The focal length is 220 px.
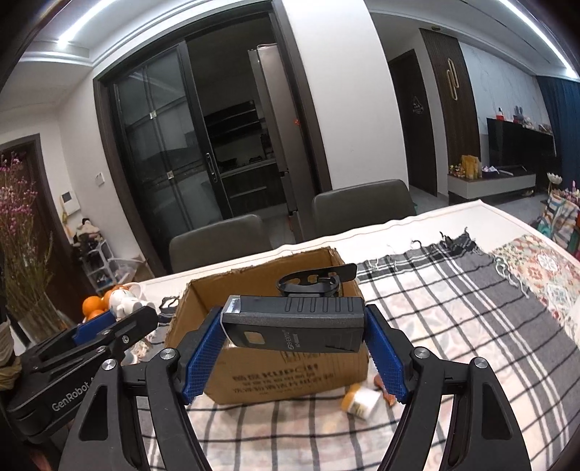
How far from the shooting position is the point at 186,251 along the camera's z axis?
713 mm

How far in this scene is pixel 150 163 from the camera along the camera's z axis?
133.7 cm

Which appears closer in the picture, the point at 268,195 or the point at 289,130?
the point at 289,130

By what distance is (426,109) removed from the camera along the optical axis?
2114 millimetres

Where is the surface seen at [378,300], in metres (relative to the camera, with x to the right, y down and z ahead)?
(0.163, 0.098, 0.403)

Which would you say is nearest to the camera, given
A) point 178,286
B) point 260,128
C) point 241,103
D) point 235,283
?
point 235,283

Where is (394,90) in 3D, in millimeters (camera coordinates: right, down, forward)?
(689, -1094, 1125)

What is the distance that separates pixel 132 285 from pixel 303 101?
4.316 ft

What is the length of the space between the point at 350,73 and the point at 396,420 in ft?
5.344

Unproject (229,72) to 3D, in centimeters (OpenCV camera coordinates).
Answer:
(-99.1, -275.2, 255.0)

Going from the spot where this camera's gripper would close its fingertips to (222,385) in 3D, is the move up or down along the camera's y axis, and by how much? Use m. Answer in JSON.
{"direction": "down", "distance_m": 0.137}

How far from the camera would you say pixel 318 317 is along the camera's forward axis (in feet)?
0.317

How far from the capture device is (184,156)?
1.353 metres

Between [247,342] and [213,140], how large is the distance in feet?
12.464

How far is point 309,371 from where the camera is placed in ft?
0.757

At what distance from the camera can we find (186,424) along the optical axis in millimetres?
43

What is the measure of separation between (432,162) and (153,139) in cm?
315.9

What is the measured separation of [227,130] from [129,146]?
2.109 m

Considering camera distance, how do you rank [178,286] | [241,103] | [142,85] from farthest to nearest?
[241,103] > [142,85] > [178,286]

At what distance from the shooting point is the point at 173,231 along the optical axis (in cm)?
161.8

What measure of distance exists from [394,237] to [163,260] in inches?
72.26

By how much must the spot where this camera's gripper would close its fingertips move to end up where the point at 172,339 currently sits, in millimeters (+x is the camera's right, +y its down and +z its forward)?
(-150, 73, 100)

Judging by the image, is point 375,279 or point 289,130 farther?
point 289,130

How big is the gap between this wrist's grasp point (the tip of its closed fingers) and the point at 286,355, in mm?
109

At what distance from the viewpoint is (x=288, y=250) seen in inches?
26.27

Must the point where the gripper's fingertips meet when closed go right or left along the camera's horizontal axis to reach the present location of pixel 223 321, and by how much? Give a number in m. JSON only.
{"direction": "left", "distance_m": 0.035}

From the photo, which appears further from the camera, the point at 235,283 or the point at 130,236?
the point at 130,236
